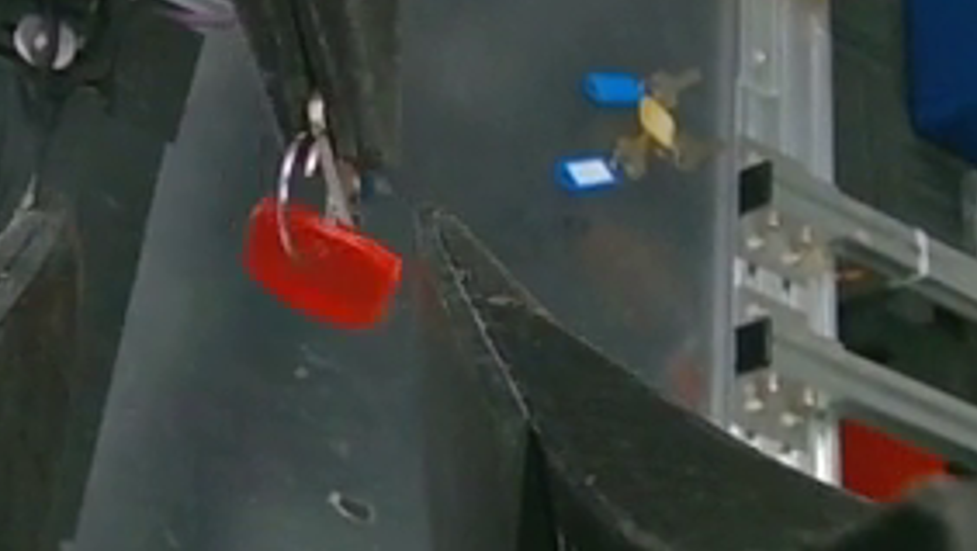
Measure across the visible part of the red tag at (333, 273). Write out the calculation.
Real size ≈ 2.3 cm
Edges: (247, 231), (390, 302)
Apparent size = sqrt((390 - 247)^2 + (302 - 231)^2) = 160 px
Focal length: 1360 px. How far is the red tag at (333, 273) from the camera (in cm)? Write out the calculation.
Depth = focal length * real size / apparent size = 1360 * 2.3 / 160 = 19.5 cm
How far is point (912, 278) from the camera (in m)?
0.908
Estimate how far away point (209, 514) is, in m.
0.622
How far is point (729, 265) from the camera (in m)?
0.852
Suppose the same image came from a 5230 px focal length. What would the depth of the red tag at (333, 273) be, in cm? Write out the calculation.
Depth = focal length * real size / apparent size = 5230 * 2.3 / 160 = 75.2 cm
